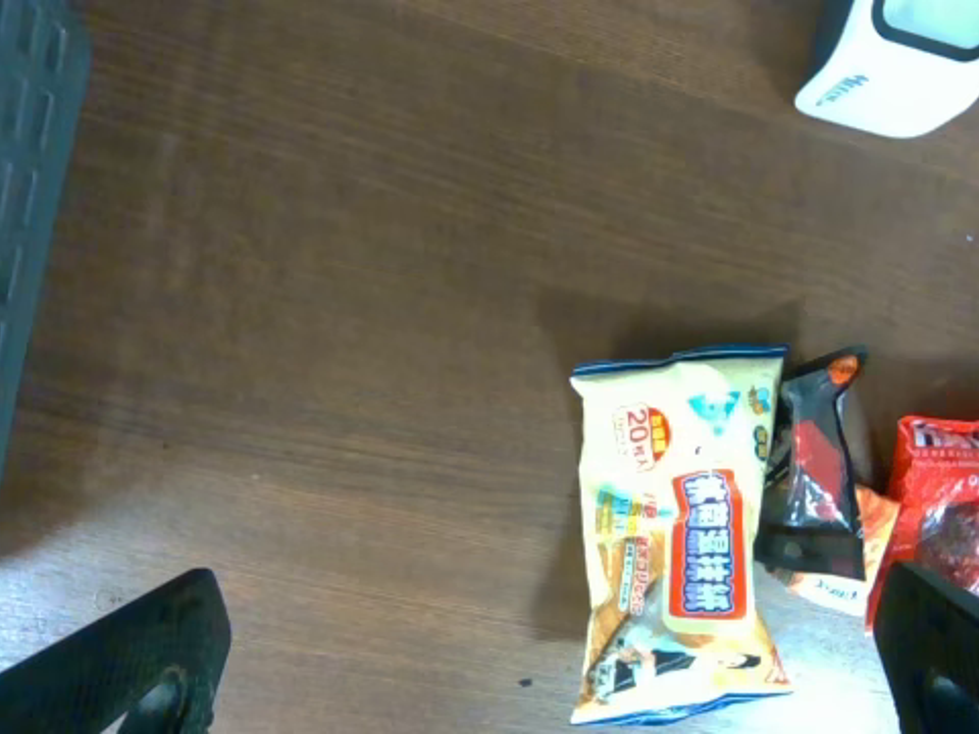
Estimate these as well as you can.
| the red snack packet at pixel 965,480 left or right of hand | right |
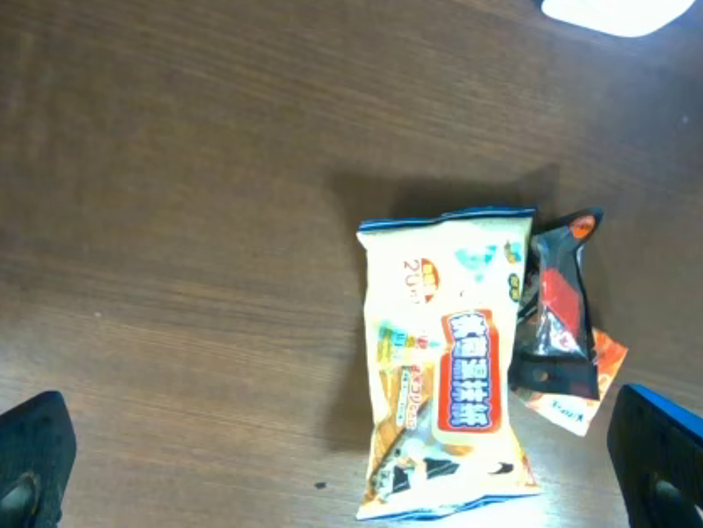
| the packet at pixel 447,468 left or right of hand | right |
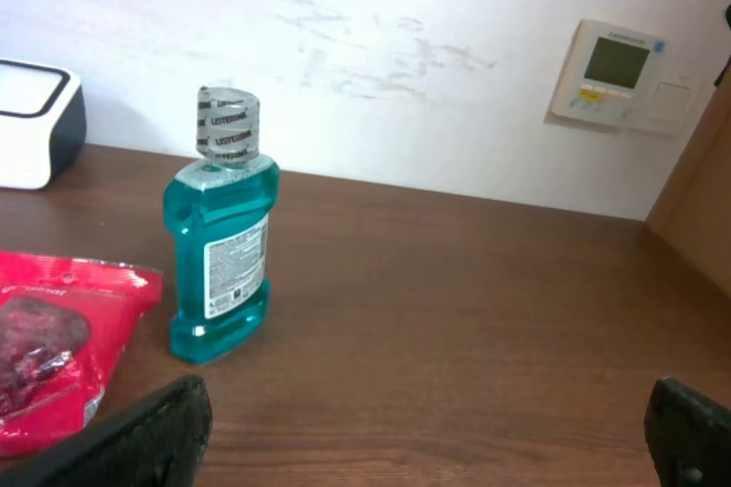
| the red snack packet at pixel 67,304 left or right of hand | left |
